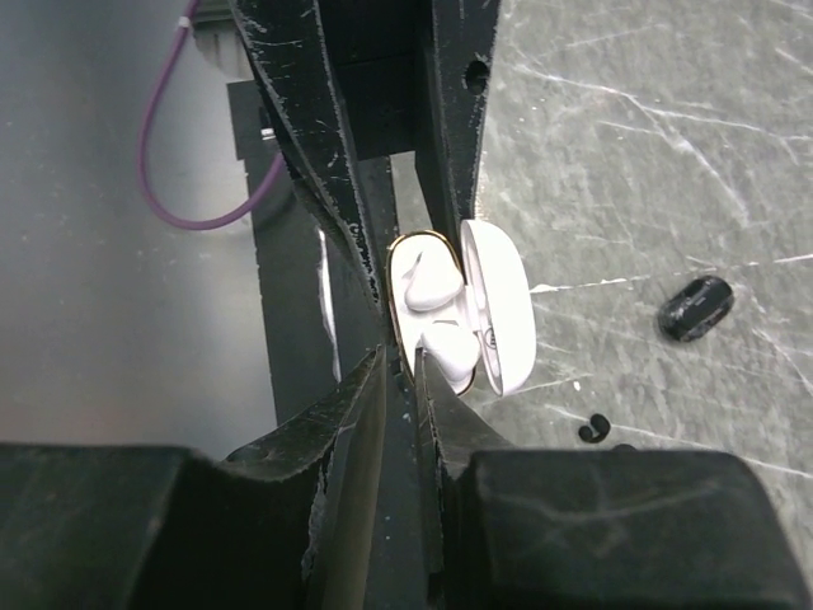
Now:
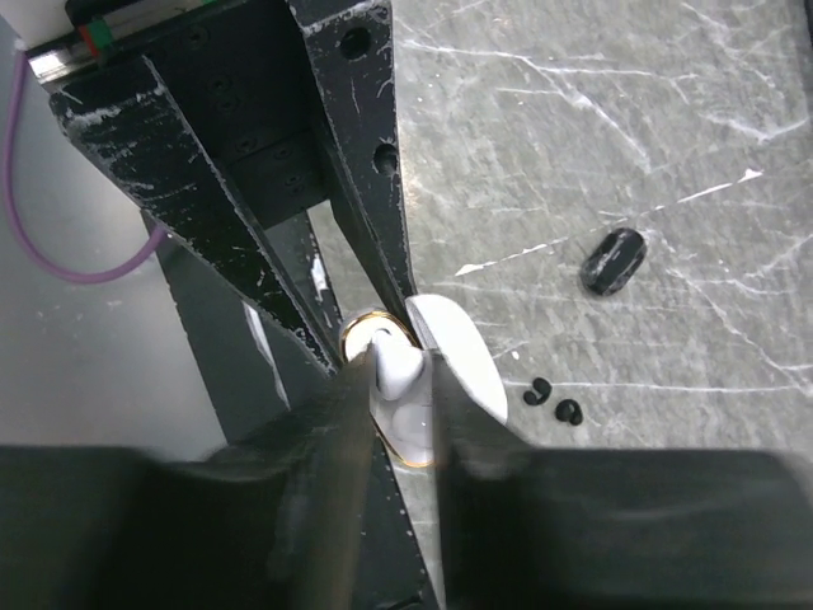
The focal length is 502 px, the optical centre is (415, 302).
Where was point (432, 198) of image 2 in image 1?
[518, 214]
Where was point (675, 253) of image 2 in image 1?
[765, 314]
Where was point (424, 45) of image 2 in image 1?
[534, 71]
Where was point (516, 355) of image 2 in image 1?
[577, 386]
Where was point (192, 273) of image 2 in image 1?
[279, 242]
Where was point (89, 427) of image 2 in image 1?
[155, 366]
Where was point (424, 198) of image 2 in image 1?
[510, 212]
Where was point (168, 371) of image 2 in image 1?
[237, 329]
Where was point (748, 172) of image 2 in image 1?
out of view
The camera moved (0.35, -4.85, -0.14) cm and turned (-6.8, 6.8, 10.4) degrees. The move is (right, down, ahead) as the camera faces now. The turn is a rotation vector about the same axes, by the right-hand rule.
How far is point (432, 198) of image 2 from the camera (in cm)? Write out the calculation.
Same point in image 1: (518, 214)
Lens distortion: small
With the camera's turn undone = (518, 214) rotated by (6.8, -6.8, -10.4) degrees = (436, 141)
Shift in y = 141 − 198 = -57 px
Pixels from centre = 141 − 302 = -161 px
Depth = (focal length × move down − pixels from centre × move ahead) / shift = (502 × (-4.85) − (-161) × (-0.14)) / (-57) = (-2434.7 − 22.54) / (-57) = -2457.24 / (-57) = 43.1 cm
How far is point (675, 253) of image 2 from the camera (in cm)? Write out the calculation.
Same point in image 1: (765, 314)
Lens distortion: small
With the camera's turn undone = (765, 314) rotated by (6.8, -6.8, -10.4) degrees = (678, 201)
Shift in y = 201 − 253 = -52 px
Pixels from centre = 201 − 302 = -101 px
Depth = (focal length × move down − pixels from centre × move ahead) / shift = (502 × (-4.85) − (-101) × (-0.14)) / (-52) = (-2434.7 − 14.14) / (-52) = -2448.84 / (-52) = 47.1 cm
